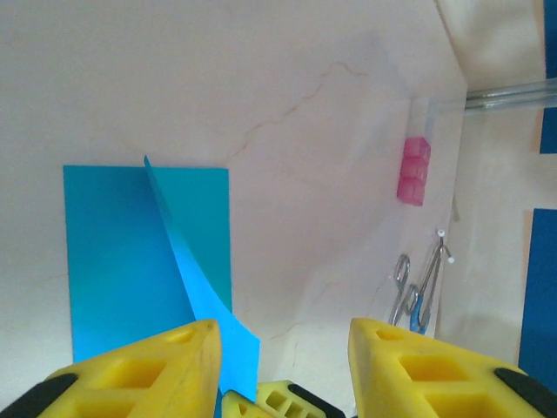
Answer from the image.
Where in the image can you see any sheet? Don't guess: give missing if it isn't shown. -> column 123, row 252
